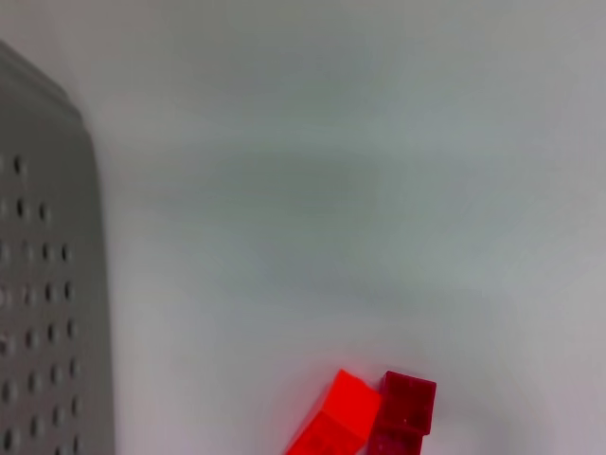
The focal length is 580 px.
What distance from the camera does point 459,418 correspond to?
18.8 cm

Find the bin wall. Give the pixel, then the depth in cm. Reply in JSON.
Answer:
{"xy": [47, 314], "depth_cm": 14.9}

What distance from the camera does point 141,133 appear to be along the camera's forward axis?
19.9cm

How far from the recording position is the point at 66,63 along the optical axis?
201 mm

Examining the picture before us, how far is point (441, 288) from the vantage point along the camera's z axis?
0.19m

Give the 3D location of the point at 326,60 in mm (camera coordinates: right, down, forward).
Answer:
(10, -57, 195)

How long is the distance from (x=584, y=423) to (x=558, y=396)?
0.01 meters

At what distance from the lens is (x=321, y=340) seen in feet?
0.63

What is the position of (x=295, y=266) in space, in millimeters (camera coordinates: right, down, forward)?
(0, 12, 193)

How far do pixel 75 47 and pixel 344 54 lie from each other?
93 mm

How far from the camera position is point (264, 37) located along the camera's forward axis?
19.7cm

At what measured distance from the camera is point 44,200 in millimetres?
152

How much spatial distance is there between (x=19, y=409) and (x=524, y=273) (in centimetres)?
15.0

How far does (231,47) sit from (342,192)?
6.2 cm

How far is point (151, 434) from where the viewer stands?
0.638ft

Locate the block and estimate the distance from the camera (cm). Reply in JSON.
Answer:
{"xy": [359, 423], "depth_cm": 17.4}
